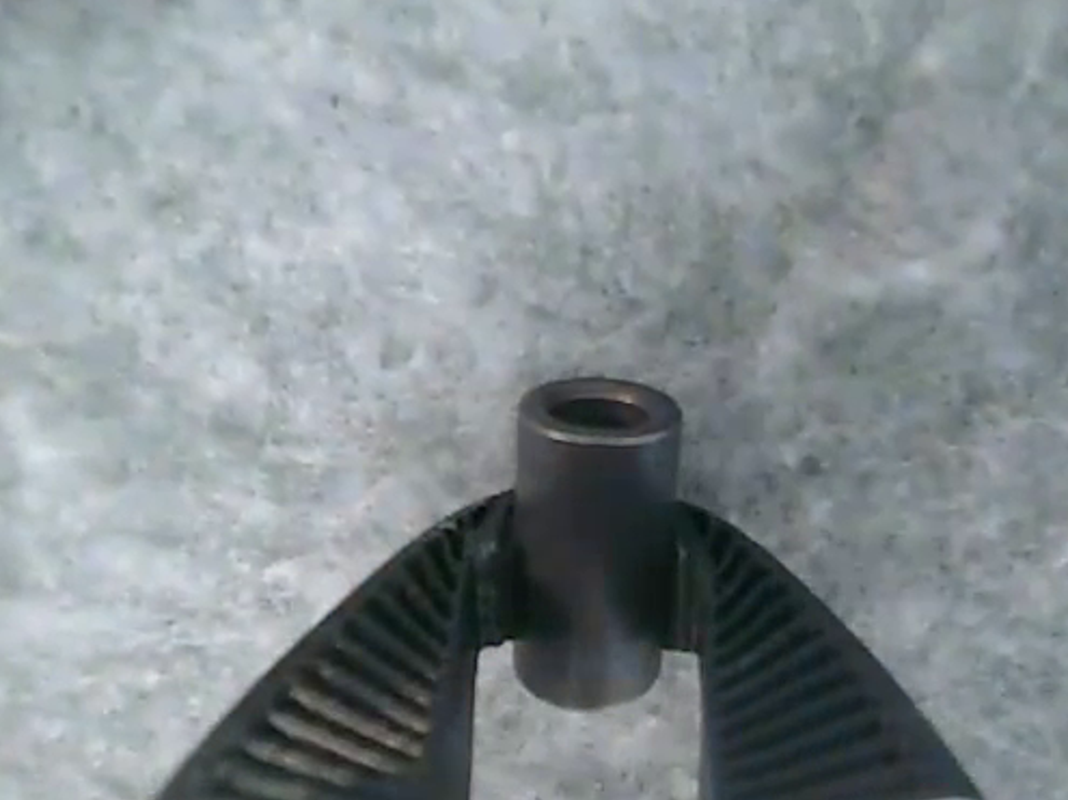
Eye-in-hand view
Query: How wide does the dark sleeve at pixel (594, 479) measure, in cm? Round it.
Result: 2 centimetres
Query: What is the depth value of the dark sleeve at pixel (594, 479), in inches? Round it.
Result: 4 inches
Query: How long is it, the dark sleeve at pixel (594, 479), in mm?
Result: 40 millimetres
